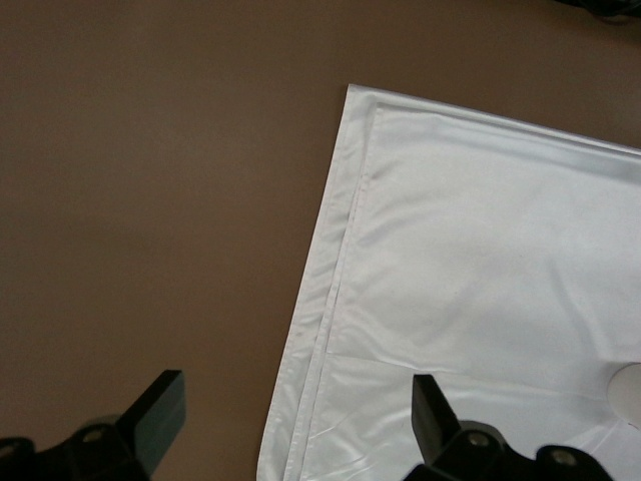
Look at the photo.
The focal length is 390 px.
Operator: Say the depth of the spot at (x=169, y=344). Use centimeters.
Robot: 57.2 centimeters or so.
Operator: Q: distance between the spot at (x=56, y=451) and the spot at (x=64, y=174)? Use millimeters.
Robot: I get 552 millimeters.
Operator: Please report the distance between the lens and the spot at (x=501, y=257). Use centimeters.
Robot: 53.9 centimeters.
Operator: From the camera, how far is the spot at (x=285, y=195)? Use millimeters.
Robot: Approximately 540 millimeters.
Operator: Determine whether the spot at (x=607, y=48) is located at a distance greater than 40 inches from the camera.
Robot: no
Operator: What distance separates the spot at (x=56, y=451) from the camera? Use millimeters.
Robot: The spot at (x=56, y=451) sits about 106 millimeters away.
